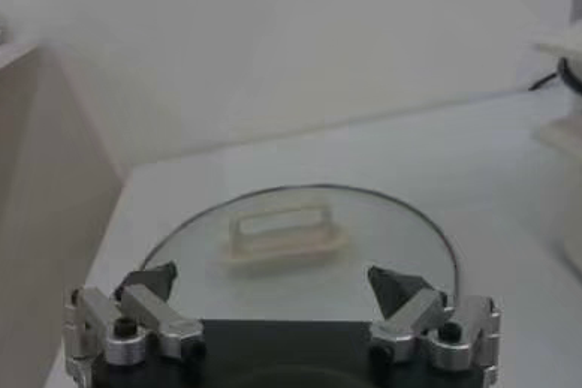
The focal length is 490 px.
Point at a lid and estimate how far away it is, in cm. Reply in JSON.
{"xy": [274, 255], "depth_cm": 41.2}
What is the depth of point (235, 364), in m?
0.14
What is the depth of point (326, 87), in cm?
67.9
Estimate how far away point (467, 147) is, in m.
0.58
